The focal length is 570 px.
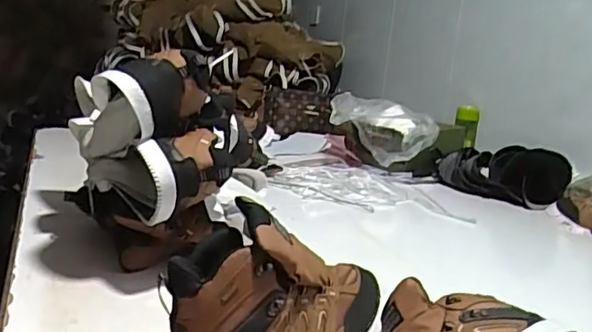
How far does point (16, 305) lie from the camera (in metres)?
0.675

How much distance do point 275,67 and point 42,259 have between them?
4.931 feet

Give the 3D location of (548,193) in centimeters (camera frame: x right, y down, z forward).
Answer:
(58.3, 6.4, 132.5)

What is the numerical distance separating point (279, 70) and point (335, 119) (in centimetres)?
74.4

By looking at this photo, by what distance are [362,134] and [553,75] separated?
1.636 feet

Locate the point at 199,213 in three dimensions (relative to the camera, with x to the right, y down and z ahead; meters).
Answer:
(-0.134, 0.067, 0.799)

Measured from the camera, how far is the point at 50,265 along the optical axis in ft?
2.587

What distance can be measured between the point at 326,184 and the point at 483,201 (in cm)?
39.7

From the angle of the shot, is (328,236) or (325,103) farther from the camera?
(325,103)

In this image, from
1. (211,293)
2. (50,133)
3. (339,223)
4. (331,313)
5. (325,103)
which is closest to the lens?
(211,293)

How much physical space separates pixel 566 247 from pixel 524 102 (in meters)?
0.404

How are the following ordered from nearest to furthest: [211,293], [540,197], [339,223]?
[211,293] < [339,223] < [540,197]

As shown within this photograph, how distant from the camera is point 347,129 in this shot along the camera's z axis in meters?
1.663

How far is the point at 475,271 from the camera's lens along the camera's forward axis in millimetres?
1222

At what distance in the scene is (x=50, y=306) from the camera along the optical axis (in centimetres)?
67.7

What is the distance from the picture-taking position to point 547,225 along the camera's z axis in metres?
1.240

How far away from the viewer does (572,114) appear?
1.333 meters

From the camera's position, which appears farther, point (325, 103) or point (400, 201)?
point (325, 103)

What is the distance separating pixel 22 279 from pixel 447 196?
3.343ft

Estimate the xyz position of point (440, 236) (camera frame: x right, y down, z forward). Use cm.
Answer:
(30.6, 15.0, 121.6)

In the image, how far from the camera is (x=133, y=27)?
2682 mm

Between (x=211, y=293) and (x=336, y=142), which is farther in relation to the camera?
(x=336, y=142)

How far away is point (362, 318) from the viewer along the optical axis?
64.4 cm
